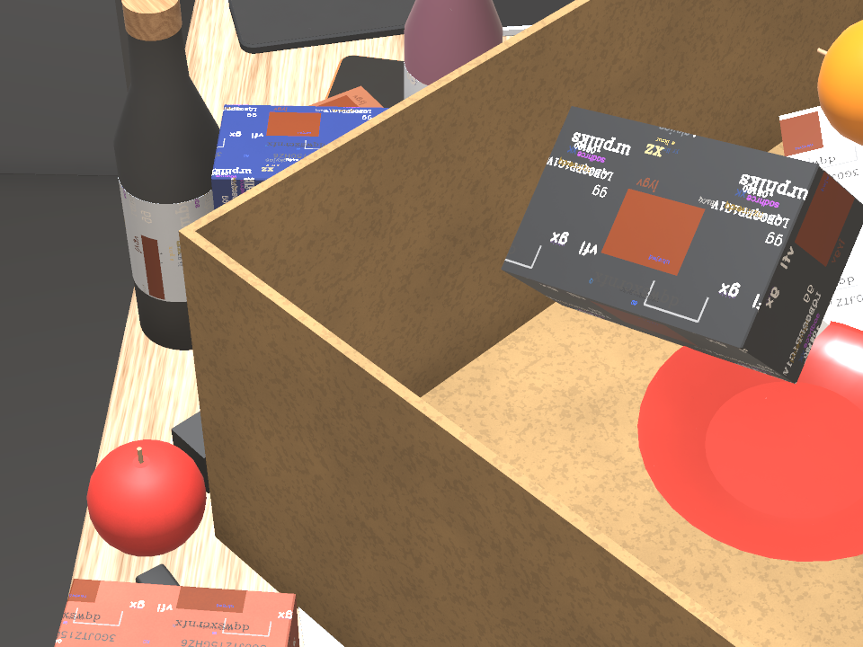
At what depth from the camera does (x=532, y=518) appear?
0.695m

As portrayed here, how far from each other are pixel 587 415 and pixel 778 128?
292mm

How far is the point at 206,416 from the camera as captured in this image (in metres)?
0.879

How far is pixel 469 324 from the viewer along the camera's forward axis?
1.021m

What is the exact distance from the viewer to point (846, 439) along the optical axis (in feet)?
2.841

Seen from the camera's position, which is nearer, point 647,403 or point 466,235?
point 647,403

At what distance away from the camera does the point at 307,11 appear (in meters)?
1.301

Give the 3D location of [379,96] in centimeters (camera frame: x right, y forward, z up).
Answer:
(-3.6, 122.6, 15.9)

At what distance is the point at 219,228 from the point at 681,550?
31.6 cm

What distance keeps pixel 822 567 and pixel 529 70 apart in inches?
12.16

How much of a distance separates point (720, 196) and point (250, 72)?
510 millimetres

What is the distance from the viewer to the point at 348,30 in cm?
128.4

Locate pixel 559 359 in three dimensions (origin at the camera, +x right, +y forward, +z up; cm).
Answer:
(7.7, 104.7, -2.2)

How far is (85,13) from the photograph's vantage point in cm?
200.9

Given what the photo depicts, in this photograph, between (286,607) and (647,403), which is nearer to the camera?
(286,607)

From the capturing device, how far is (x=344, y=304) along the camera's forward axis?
3.006 ft

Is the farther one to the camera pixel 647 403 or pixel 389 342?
pixel 389 342
